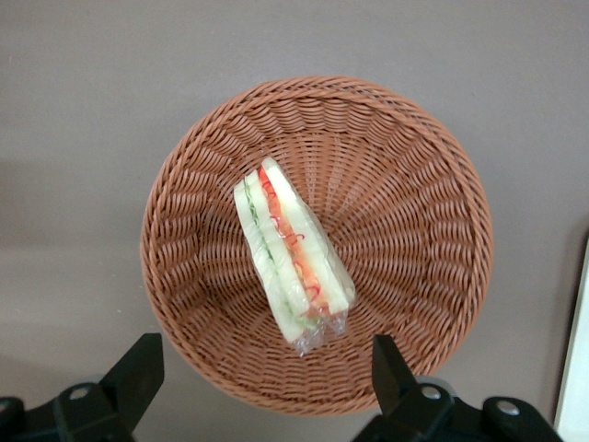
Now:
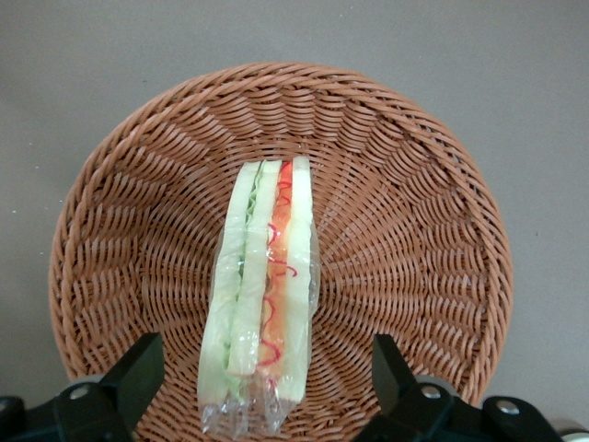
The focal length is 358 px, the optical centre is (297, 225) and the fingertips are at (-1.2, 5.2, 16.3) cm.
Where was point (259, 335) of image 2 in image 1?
[301, 286]
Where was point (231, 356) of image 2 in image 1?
[291, 307]
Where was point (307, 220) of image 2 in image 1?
[293, 199]
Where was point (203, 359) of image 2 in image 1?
[277, 318]
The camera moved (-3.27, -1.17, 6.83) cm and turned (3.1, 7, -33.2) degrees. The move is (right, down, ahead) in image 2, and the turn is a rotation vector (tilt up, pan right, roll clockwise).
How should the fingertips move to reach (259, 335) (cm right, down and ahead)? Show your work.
In image 1: (301, 286)
Lens distortion: small
Without the rotation = (301, 286) rotated by (-3.1, -7, 33.2) degrees = (219, 285)
Shift in y = 285 - 335 = -50 px
Pixels from centre = 285 - 225 = 60 px
Depth = (focal length * move down - pixels from centre * move ahead) / shift = (358 * (-1.17) - 60 * 6.83) / (-50) = (-418.86 - 409.8) / (-50) = -828.66 / (-50) = 16.6 cm
Right of the camera = (x - centre x) * depth / focal length = (259 - 297) * 16.6 / 358 = -1.8 cm
Down from the camera = (y - centre y) * depth / focal length = (335 - 225) * 16.6 / 358 = 5.1 cm
From the fingertips = (right, down, depth) - fingertips = (-1.8, 5.1, 16.6) - (-1.2, 5.2, 16.3) = (-0.6, -0.1, 0.3) cm
Is that point where the fingertips would close? yes
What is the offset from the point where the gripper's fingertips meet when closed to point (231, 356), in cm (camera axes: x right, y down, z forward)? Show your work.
In image 1: (291, 307)
Lens distortion: small
Without the rotation = (291, 307) rotated by (-3.1, -7, 33.2) degrees = (198, 298)
Shift in y = 298 - 356 = -58 px
Pixels from centre = 298 - 225 = 73 px
Depth = (focal length * move down - pixels from centre * move ahead) / shift = (358 * (-1.17) - 73 * 6.83) / (-58) = (-418.86 - 498.59) / (-58) = -917.45 / (-58) = 15.8 cm
Right of the camera = (x - centre x) * depth / focal length = (231 - 297) * 15.8 / 358 = -2.9 cm
Down from the camera = (y - centre y) * depth / focal length = (356 - 225) * 15.8 / 358 = 5.8 cm
From the fingertips = (right, down, depth) - fingertips = (-2.9, 5.8, 15.8) - (-1.2, 5.2, 16.3) = (-1.7, 0.6, -0.5) cm
Is that point where the fingertips would close? yes
